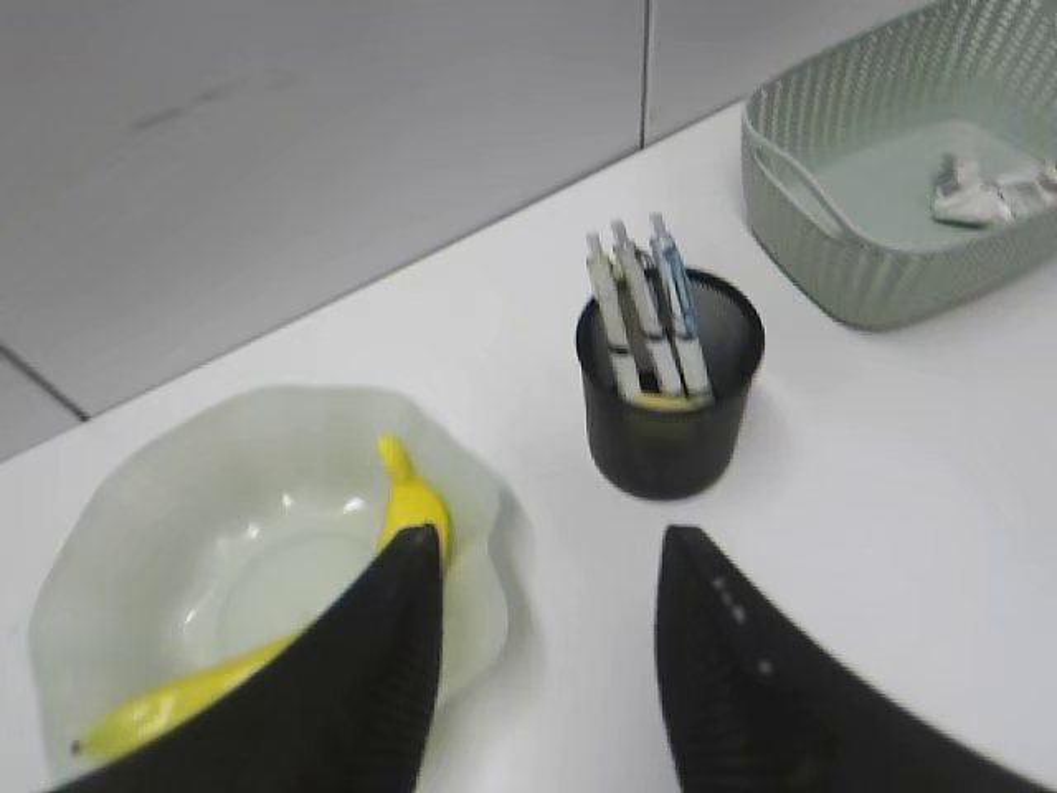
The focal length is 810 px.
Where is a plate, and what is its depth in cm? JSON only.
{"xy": [215, 479], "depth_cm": 41.2}
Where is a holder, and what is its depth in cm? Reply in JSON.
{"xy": [669, 415], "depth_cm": 33.1}
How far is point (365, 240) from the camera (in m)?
0.484
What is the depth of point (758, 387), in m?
0.448
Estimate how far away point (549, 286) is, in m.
0.498
